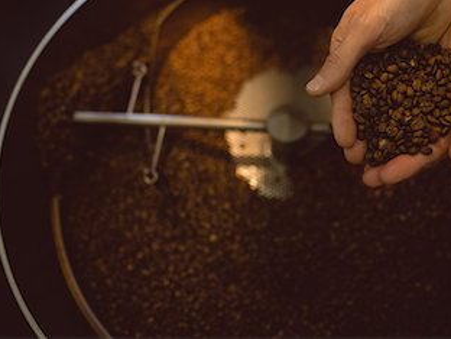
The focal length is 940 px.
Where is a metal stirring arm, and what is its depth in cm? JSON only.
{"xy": [182, 122], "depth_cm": 88.0}
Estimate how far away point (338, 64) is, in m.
0.786
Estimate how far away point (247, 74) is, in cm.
98.9
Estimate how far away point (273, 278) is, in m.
0.899
